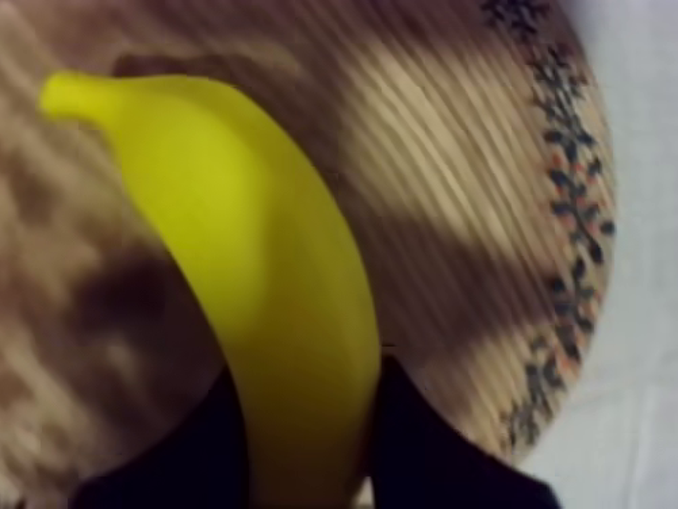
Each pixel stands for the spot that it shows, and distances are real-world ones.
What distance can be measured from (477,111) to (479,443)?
0.116 metres

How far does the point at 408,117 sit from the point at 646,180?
0.098 meters

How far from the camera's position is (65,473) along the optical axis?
16.9 cm

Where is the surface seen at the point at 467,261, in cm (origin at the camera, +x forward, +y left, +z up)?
(16.6, -4.1, -0.2)

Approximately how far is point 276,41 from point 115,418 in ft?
0.452

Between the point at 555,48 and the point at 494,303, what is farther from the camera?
the point at 494,303

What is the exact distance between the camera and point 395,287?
167mm

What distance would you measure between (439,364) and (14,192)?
15.3 centimetres

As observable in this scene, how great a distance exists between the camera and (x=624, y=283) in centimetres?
18.2

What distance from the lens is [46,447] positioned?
0.166 m

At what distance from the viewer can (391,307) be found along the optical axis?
0.168 metres

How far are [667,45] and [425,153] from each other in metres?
0.111

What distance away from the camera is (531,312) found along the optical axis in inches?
6.70

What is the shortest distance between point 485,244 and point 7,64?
166 millimetres

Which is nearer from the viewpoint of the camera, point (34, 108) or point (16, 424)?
point (34, 108)

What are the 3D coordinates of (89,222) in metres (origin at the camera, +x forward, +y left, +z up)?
(0.153, 0.078, 0.010)

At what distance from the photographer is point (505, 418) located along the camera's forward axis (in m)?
0.177

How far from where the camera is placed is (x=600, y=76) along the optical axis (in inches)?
6.36

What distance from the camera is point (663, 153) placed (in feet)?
0.563

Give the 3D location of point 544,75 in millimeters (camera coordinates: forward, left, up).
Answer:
(151, -65, 57)
